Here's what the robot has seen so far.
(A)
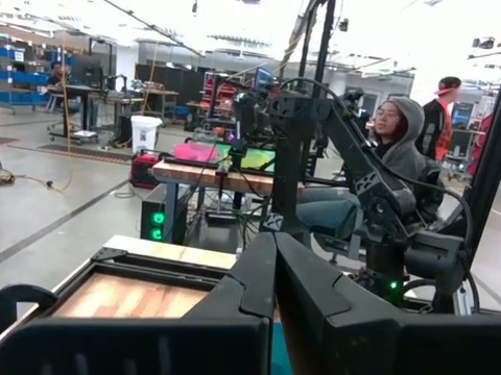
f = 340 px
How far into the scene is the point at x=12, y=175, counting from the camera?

3.78 meters

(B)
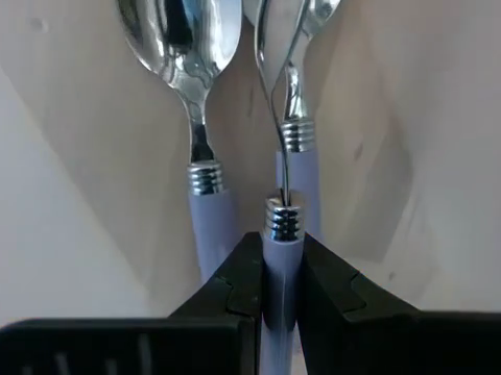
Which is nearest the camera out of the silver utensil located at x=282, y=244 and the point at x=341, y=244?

the silver utensil located at x=282, y=244

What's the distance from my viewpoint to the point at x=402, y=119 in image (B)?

0.12 meters

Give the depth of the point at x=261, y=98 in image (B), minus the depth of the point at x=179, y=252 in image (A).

-0.72 meters

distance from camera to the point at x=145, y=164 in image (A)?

3.96 meters

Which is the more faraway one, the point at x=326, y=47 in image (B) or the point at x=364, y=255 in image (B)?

the point at x=364, y=255 in image (B)

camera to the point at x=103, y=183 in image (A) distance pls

4.06 meters

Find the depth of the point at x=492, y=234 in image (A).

3.95 meters

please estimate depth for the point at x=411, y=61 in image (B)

0.11 meters

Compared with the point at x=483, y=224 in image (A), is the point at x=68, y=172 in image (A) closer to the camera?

no

